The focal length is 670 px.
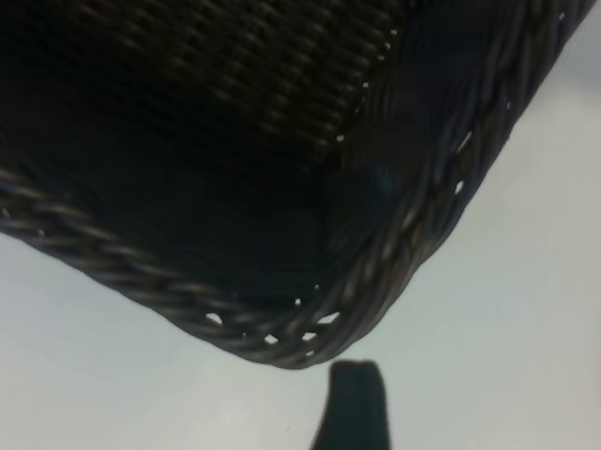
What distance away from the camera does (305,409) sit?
0.266m

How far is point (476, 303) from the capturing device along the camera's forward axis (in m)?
0.255

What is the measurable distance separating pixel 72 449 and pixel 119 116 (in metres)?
0.137

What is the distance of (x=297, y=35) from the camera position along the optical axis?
0.813 feet

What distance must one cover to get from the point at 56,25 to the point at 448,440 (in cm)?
21.8

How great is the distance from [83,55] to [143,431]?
0.150 metres

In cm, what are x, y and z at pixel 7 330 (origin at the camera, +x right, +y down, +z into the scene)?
(-11.7, 4.2, 26.6)

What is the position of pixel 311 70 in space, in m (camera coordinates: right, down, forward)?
(0.004, -0.058, 0.249)

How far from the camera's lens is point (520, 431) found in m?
0.262

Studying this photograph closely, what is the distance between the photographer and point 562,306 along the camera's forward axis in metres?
0.253

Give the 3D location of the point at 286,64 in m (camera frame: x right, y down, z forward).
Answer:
(-0.005, -0.060, 0.249)

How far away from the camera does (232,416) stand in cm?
26.9

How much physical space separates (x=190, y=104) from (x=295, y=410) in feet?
0.414

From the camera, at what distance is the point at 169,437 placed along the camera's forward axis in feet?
0.891

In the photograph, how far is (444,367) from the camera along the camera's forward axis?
0.260m

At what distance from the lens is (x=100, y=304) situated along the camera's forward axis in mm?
264

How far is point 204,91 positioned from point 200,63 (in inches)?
0.43

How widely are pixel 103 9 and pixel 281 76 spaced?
0.233 feet
